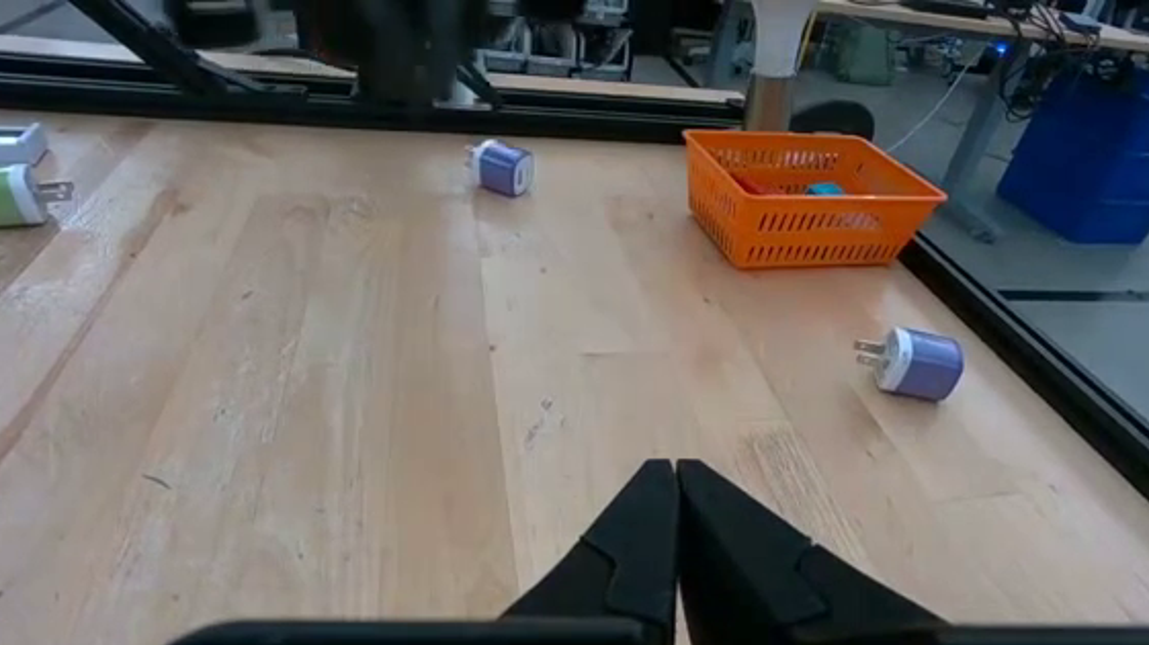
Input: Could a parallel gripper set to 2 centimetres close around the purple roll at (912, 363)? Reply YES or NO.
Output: NO
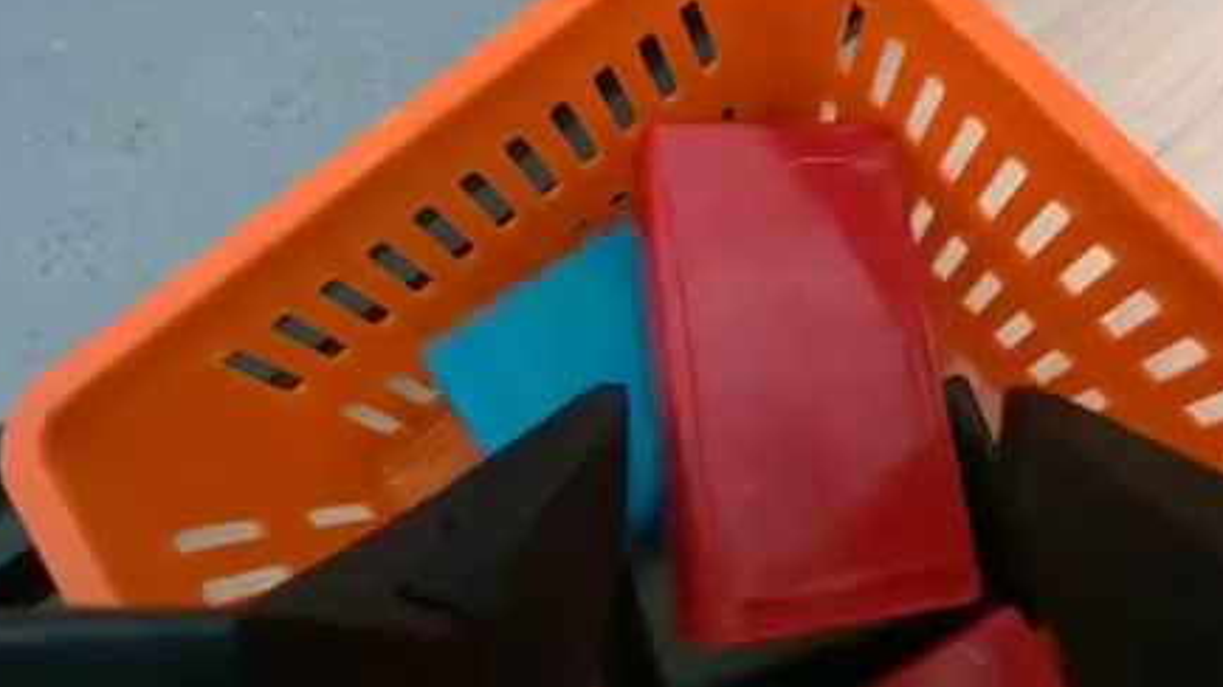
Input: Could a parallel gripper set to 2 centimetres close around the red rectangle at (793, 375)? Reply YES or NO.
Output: NO
